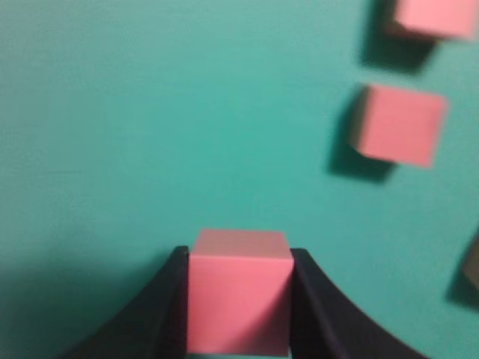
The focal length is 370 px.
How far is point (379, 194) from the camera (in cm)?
21.0
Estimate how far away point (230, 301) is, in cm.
10.8
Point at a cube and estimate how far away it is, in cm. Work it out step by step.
Location: (240, 268)
Edge pixels: (189, 291), (290, 294)
Apparent span = √((290 − 189)² + (294 − 291)²) = 101 px
Actual span ≈ 2.9 cm
Distance from the camera = focal length × actual span ÷ apparent span = 370 × 2.9 ÷ 101 = 10.6 cm
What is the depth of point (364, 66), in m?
0.191
